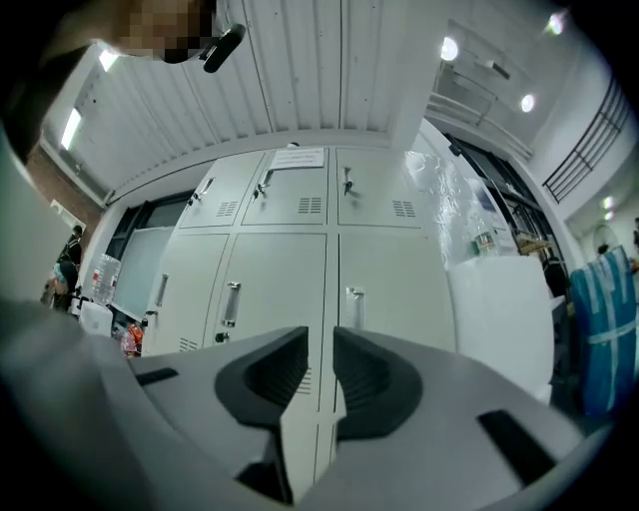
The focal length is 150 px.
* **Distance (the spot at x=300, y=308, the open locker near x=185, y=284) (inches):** 13.8
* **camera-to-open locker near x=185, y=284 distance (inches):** 13.8
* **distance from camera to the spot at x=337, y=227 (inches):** 15.8
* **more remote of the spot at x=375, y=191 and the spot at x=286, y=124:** spot at x=286, y=124
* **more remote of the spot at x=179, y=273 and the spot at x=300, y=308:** spot at x=179, y=273
